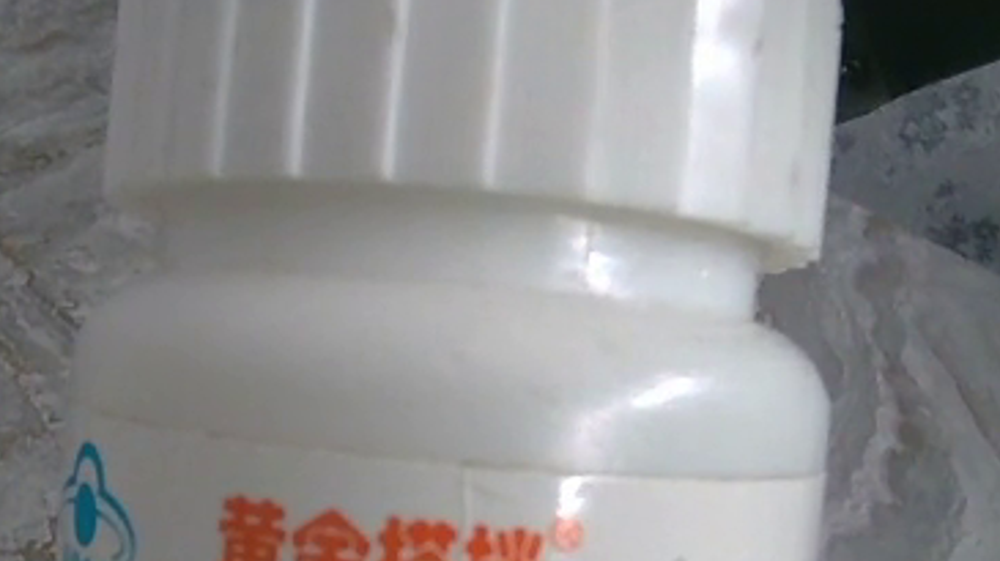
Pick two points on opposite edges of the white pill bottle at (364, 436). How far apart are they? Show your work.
True span ≈ 3.8 cm
Opposite edges: (75, 422), (822, 459)
Span in pixels = sqrt((822 - 75)^2 + (459 - 422)^2) = 748 px
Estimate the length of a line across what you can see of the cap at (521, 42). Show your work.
True span ≈ 3.7 cm
Opposite edges: (123, 3), (837, 73)
Span in pixels = sqrt((837 - 123)^2 + (73 - 3)^2) = 717 px
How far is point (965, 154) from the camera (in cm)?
60.3
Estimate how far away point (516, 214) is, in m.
0.046
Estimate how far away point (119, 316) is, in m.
0.054
